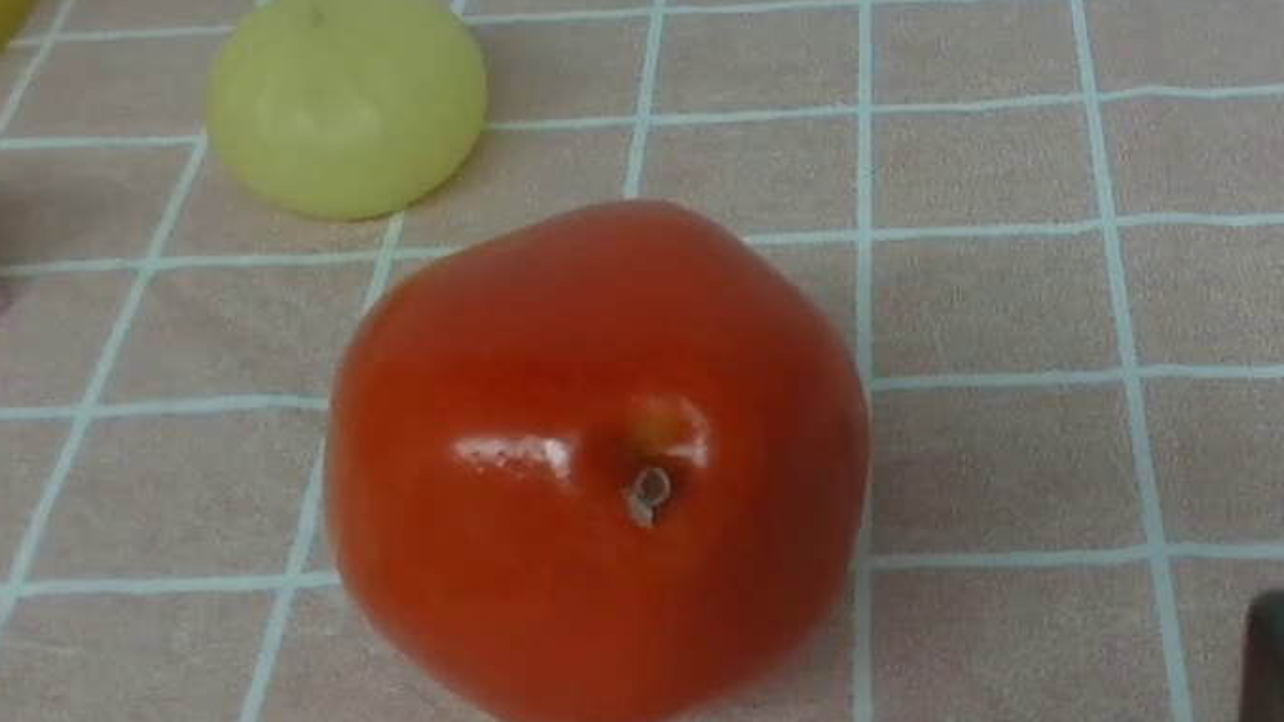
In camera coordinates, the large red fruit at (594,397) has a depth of 9 inches.
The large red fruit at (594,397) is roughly 3 inches across.
